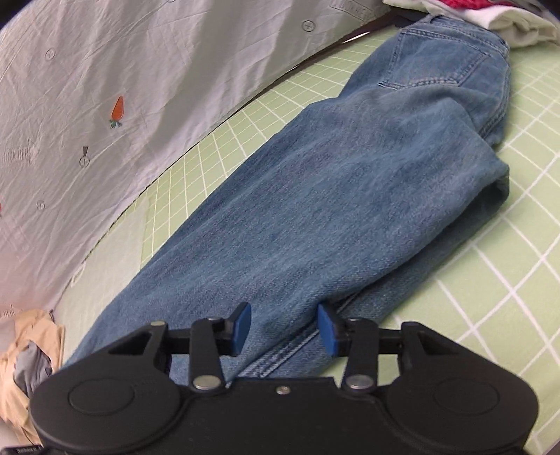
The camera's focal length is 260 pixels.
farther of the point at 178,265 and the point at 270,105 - the point at 270,105
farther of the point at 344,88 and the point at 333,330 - the point at 344,88
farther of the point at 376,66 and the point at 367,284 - the point at 376,66
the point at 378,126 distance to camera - 8.4 in
